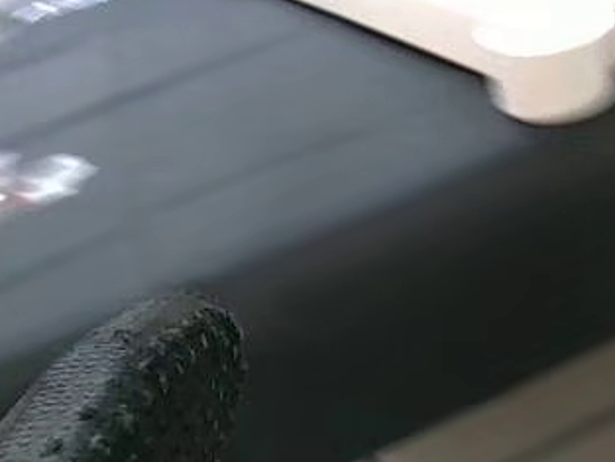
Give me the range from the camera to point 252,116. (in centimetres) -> 46.3 centimetres
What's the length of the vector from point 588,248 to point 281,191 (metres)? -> 0.139 metres
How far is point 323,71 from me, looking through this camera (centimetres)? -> 49.0 centimetres
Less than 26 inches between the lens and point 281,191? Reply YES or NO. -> YES
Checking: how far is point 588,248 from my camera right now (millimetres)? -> 330 millimetres
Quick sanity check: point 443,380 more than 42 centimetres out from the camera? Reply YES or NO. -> NO
